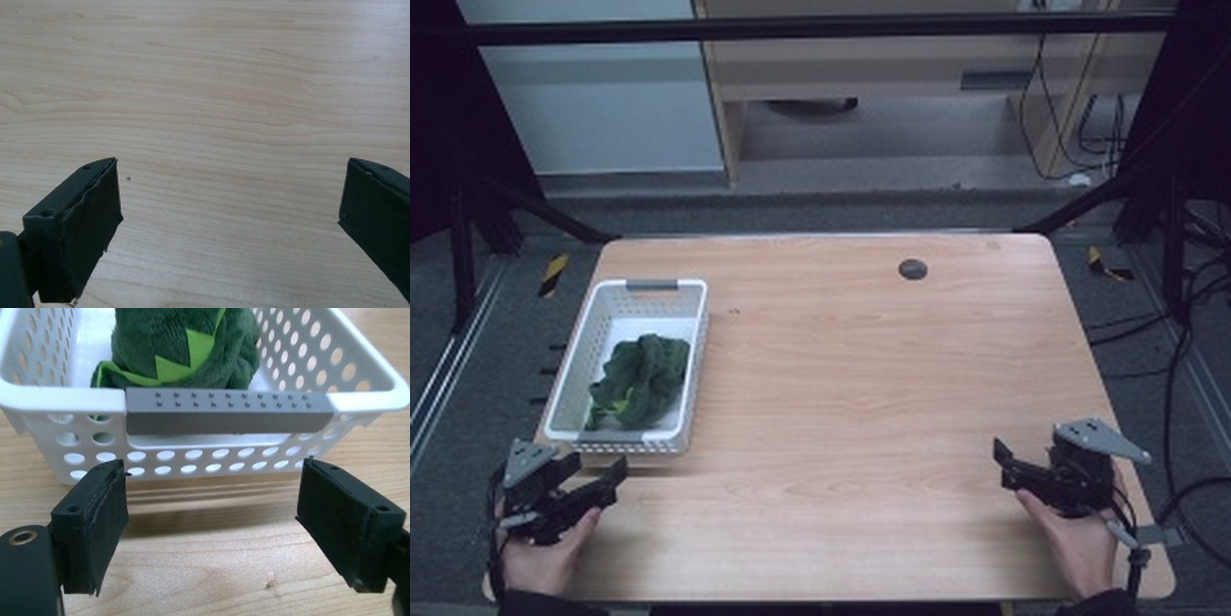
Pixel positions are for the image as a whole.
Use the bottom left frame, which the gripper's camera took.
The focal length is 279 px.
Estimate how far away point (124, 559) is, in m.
0.138
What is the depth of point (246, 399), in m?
0.104
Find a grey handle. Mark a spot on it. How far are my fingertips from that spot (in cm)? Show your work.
Where the fingertips would meet: at (208, 480), depth ≈ 11.4 cm
Grey handle: at (227, 410), depth ≈ 9.9 cm
Ahead = object depth - fingertip depth = 9.9 - 11.4 = -1.5 cm
Right of the fingertips ≈ 0.6 cm
Down from the fingertips ≈ -2.6 cm
Straight-line distance = sqrt(ahead^2 + right^2 + down^2) = sqrt((-1.5)^2 + 0.6^2 + (-2.6)^2) = 3.1 cm
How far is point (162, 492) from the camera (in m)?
0.163
